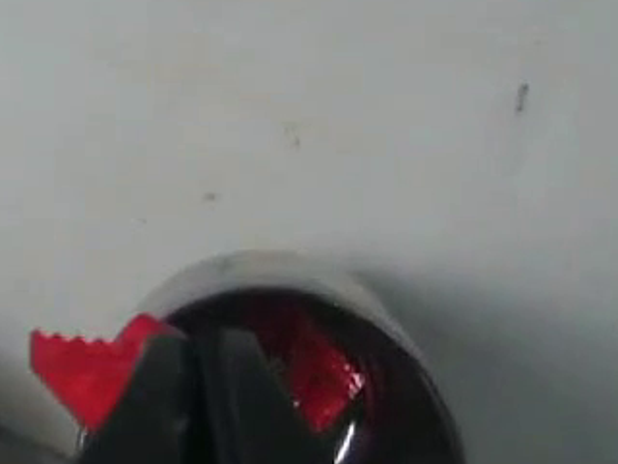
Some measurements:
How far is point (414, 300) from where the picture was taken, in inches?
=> Depth: 9.7 inches.
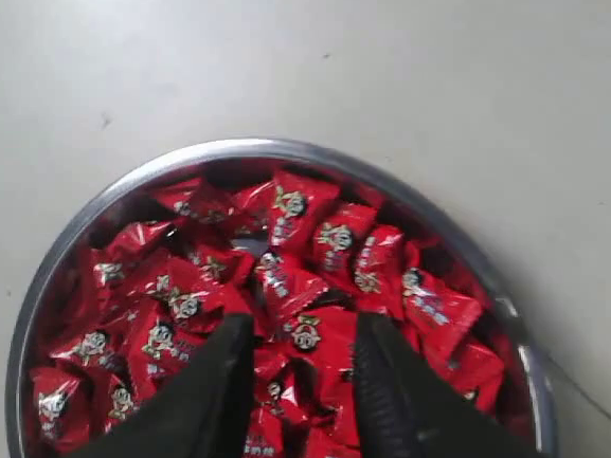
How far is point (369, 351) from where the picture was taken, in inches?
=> Depth: 4.0 inches.
